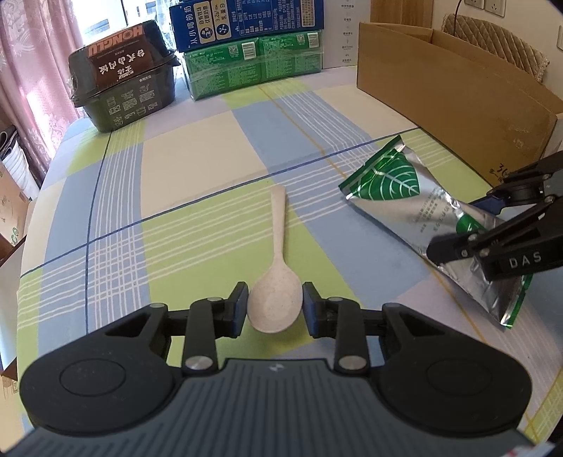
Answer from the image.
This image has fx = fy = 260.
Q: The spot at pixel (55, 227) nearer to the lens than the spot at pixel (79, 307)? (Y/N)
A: N.
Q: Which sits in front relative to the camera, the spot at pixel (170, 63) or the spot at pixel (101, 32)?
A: The spot at pixel (170, 63).
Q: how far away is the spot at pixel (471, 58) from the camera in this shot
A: 315 mm.
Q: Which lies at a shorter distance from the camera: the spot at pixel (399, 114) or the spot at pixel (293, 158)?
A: The spot at pixel (293, 158).
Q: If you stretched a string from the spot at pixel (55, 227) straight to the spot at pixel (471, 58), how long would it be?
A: 728 mm.
